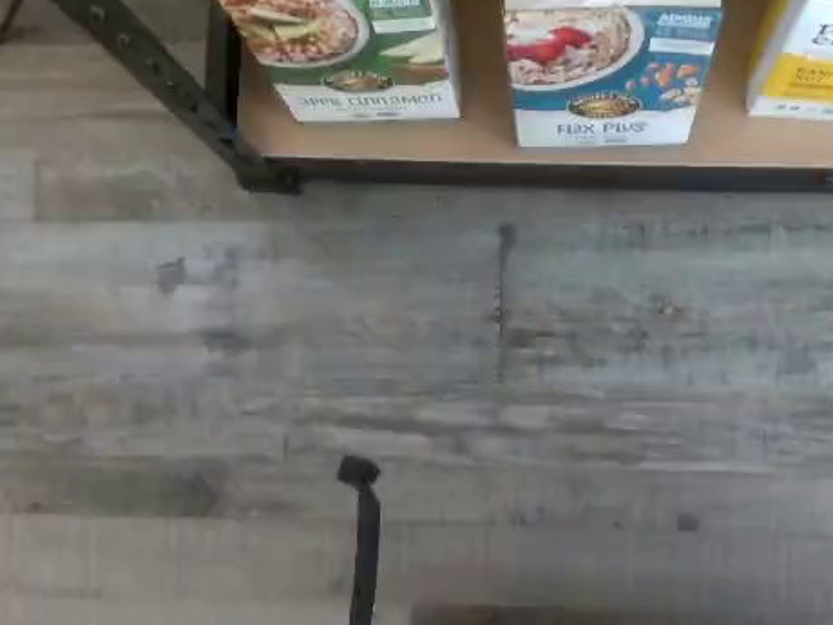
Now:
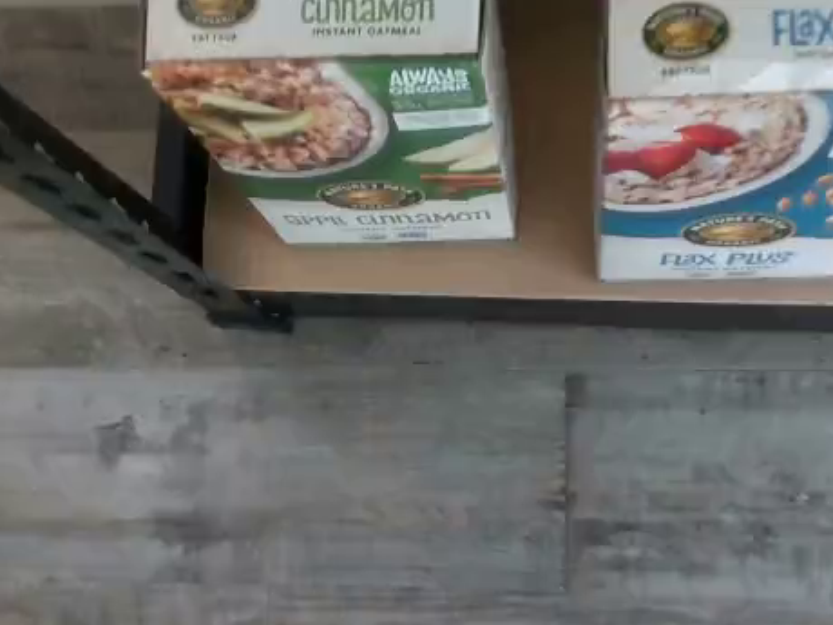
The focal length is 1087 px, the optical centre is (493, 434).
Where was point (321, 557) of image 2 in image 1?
[324, 358]
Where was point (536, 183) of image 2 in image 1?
[477, 78]
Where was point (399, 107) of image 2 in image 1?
[375, 17]
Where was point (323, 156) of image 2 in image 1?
[326, 52]
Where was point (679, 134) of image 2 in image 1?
[552, 34]
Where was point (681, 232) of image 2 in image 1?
[567, 106]
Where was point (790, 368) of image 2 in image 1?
[661, 218]
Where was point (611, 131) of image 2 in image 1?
[508, 31]
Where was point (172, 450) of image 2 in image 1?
[214, 282]
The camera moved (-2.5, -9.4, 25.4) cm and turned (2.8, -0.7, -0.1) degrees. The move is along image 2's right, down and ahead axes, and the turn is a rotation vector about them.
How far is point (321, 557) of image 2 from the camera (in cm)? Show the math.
Same point in image 1: (324, 358)
Lens distortion: small
With the camera's turn undone = (324, 358) rotated by (-2.8, 0.7, 0.1) degrees = (338, 411)
Shift in y = 411 - 557 = -146 px
Pixels from centre = 411 - 434 = -23 px
Depth = (focal length * move down - pixels from centre * move ahead) / shift = (1087 * (-9.4) - (-23) * 25.4) / (-146) = (-10217.8 - (-584.2)) / (-146) = -9633.6 / (-146) = 66.0 cm
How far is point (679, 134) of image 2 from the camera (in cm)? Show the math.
Same point in image 1: (552, 34)
Lens distortion: small
With the camera's turn undone = (552, 34) rotated by (-2.8, 0.7, 0.1) degrees = (565, 93)
Shift in x = 565 - 679 = -114 px
Pixels from centre = 565 - 493 = 72 px
Depth = (focal length * move right - pixels from centre * move ahead) / shift = (1087 * (-2.5) - 72 * 25.4) / (-114) = (-2717.5 - 1828.8) / (-114) = -4546.3 / (-114) = 39.9 cm
